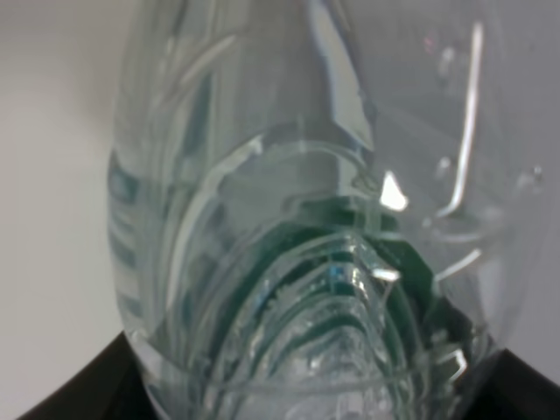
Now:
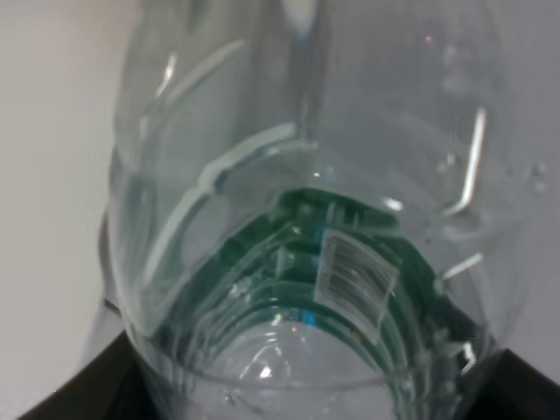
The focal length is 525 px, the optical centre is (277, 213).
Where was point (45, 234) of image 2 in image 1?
[110, 312]
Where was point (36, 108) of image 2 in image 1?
[71, 205]
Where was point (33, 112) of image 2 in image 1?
[69, 209]
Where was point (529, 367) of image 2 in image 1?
on the gripper
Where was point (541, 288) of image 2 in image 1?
out of view
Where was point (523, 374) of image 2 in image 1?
on the gripper
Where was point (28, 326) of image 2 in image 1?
hidden
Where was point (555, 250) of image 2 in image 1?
out of view
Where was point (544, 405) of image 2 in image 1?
on the gripper
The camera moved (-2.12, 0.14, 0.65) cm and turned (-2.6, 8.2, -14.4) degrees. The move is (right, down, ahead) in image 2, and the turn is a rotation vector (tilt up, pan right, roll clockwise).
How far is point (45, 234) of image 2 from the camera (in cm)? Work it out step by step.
In image 1: (110, 312)
Lens distortion: small
With the camera's turn undone = (110, 312) rotated by (2.6, -8.2, 14.4) degrees = (7, 236)
Parallax in x = 7 - 45 = -38 px
Pixels from centre = 7 - 277 = -270 px
Depth = (focal length × move right - pixels from centre × move ahead) / parallax = (525 × (-2.12) - (-270) × 0.65) / (-38) = (-1113 - (-175.5)) / (-38) = -937.5 / (-38) = 24.7 cm
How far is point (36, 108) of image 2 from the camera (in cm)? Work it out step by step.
In image 1: (71, 205)
Lens distortion: small
With the camera's turn undone = (71, 205) rotated by (2.6, -8.2, 14.4) degrees = (-9, 115)
Parallax in x = -9 - 36 = -45 px
Pixels from centre = -9 - 277 = -286 px
Depth = (focal length × move right - pixels from centre × move ahead) / parallax = (525 × (-2.12) - (-286) × 0.65) / (-45) = (-1113 - (-185.9)) / (-45) = -927.1 / (-45) = 20.6 cm
